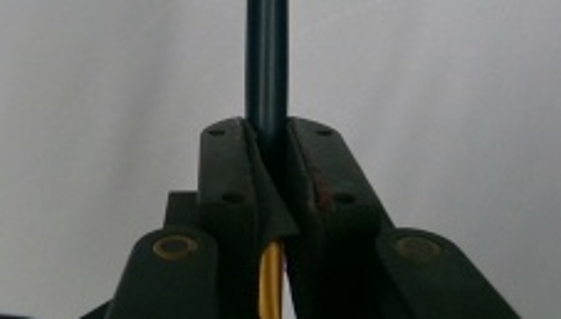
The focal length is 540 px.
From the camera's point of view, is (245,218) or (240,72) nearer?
(245,218)

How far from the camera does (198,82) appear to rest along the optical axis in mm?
185

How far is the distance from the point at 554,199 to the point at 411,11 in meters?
0.084

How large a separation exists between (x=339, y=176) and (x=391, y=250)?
1.6 cm

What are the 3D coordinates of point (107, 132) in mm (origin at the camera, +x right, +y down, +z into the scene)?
(-63, -10, 188)

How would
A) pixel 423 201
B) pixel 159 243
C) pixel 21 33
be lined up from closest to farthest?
pixel 159 243, pixel 21 33, pixel 423 201

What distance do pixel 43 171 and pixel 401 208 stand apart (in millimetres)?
132

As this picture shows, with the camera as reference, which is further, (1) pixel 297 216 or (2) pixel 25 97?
(2) pixel 25 97

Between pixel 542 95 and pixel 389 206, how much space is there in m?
0.063

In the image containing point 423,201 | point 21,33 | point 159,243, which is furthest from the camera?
point 423,201

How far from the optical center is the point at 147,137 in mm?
189

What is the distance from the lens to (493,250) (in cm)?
20.5

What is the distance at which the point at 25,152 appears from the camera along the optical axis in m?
0.189

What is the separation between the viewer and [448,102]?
0.190m

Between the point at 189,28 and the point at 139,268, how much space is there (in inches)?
5.06

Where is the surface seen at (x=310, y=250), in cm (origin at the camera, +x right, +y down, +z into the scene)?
(0.4, 1.3, 8.1)

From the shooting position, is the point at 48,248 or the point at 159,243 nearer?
the point at 159,243

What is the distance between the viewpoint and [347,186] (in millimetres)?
83

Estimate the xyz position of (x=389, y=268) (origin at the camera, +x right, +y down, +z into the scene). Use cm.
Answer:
(1.3, 1.4, 7.0)

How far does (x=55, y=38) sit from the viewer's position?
17.9 centimetres

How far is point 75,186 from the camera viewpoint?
19.3cm

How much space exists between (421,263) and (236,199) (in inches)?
1.05

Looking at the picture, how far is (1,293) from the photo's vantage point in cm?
20.4
